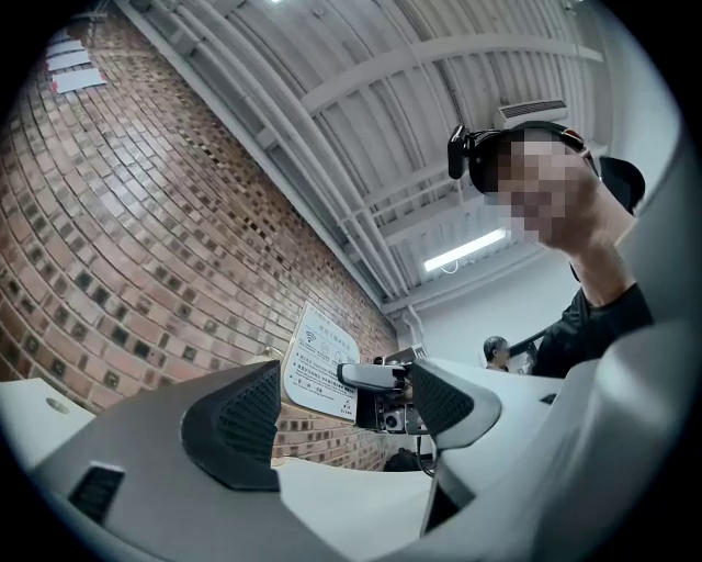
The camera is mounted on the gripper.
Q1. I'd like the distance from the camera to pixel (463, 260). Give it in metres.
A1. 2.66 m

Q2. Pixel (309, 245) nearer to the lens than pixel (471, 313)?
A2. yes

Q3. How much more distant from the viewpoint is pixel (395, 291) than pixel (213, 258)? Give it in metres.
A3. 2.12 m

Q4. I need the actual distance from pixel (273, 149) to pixel (213, 258), not the on-screen one. Give it in metres.
A4. 1.63 m

Q5. depth of pixel (319, 280)
Give it in metres.
A5. 1.36 m

Q6. Give me the range from the camera to pixel (273, 149). Give it in metres.
A6. 1.48 m

Q7. Between pixel (309, 245) and pixel (471, 313), what's the distance? Give it in metres.
A7. 3.12 m

